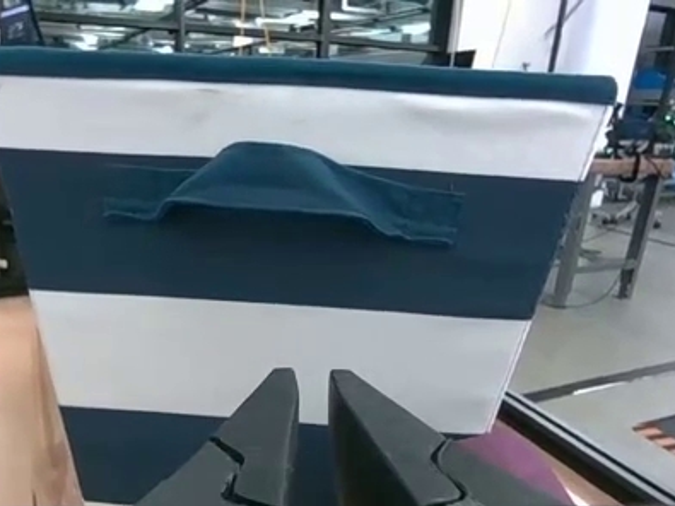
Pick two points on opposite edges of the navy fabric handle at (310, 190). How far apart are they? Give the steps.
Real size ~ 14.9 cm
Endpoints: (111, 175), (462, 203)
Apparent size = sqrt((462 - 111)**2 + (203 - 175)**2) = 352 px
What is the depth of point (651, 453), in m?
1.979
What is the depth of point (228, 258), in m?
0.247
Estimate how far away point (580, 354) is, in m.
2.718
